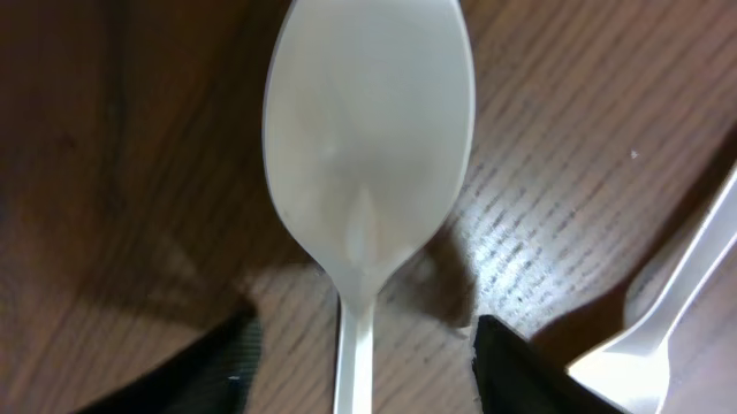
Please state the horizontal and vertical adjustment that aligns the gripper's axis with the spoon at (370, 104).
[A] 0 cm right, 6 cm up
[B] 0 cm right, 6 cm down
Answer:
A
